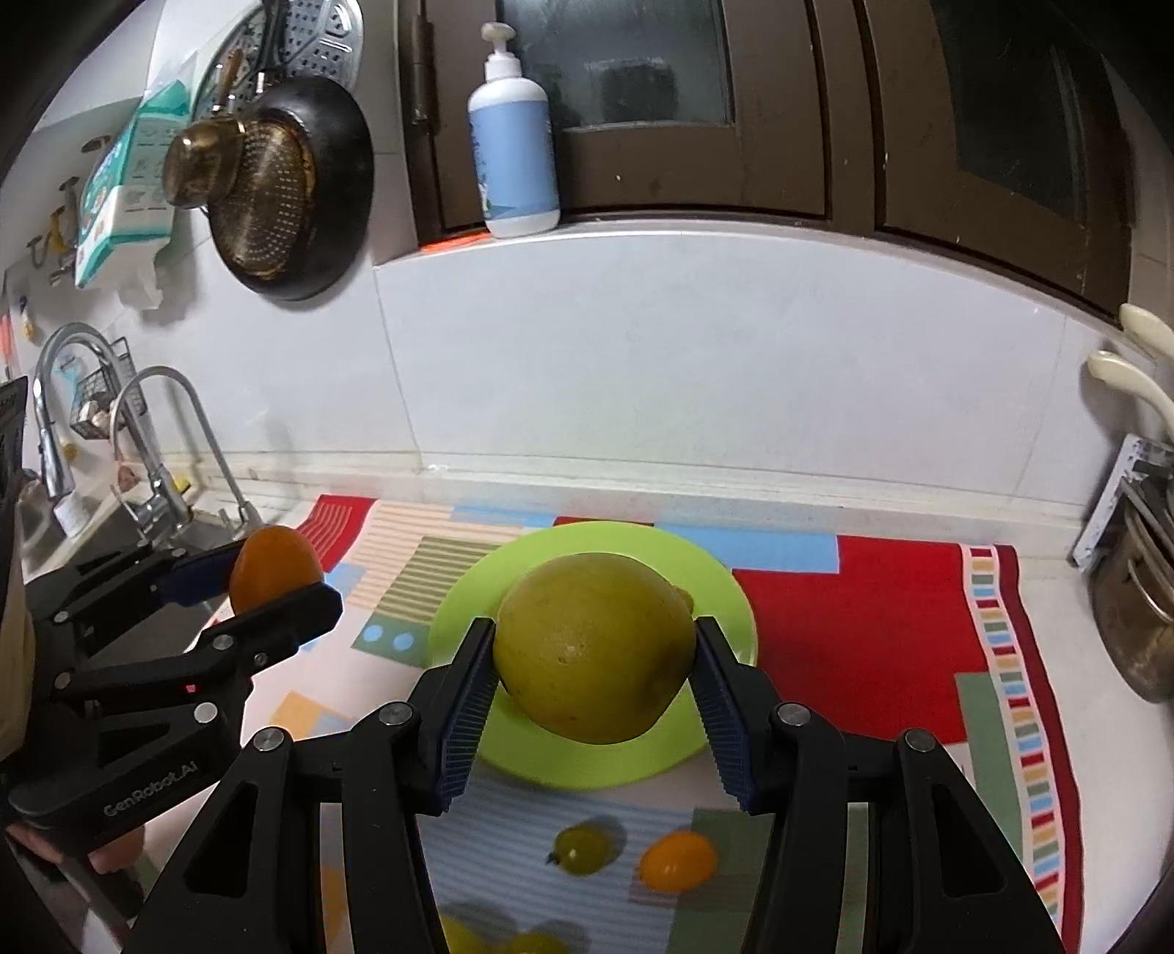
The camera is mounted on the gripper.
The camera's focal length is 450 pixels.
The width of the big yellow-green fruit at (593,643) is 0.047 m.
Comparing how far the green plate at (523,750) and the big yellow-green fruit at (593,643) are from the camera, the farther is the green plate.
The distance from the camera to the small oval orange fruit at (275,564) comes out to 0.121 m.
